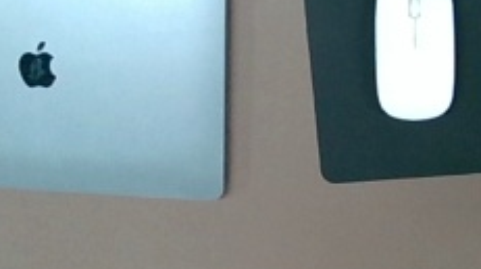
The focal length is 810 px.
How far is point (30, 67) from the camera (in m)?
0.640
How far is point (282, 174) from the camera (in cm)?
64.5
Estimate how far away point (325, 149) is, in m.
0.639
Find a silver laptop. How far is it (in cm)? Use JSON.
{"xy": [34, 57], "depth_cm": 63.8}
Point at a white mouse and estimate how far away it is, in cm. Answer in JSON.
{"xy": [413, 3], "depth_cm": 59.9}
